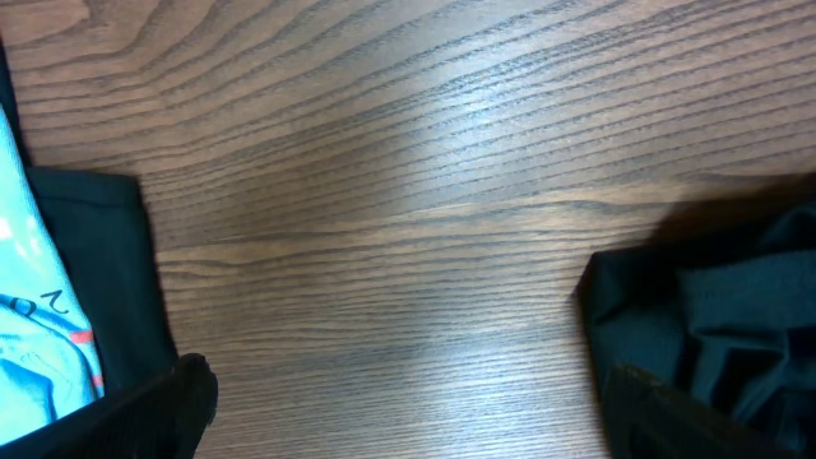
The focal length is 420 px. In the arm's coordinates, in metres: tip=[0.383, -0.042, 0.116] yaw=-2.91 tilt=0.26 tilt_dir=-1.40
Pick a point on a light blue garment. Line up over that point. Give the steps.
Light blue garment: at (49, 358)
Spot straight below the gripper: (404, 249)
Error right in the picture ~ -0.182 m
Error up in the picture ~ -0.055 m
Picture right, in the arm's axes = (cos(yaw), sin(yaw)) = (cos(-2.91), sin(-2.91)) = (-0.973, -0.230)
Picture up, in the arm's axes = (-sin(yaw), cos(yaw)) = (0.230, -0.973)
Move = error right * picture right + error up * picture up = -0.182 * (-0.973, -0.230) + (-0.055) * (0.230, -0.973) = (0.164, 0.095) m
Goal = tip + move = (0.383, -0.042) + (0.164, 0.095) = (0.547, 0.053) m
Length of the move = sqrt(0.164**2 + 0.095**2) = 0.190 m
Lined up already (within 0.02 m)? 0.190 >= 0.02, so no
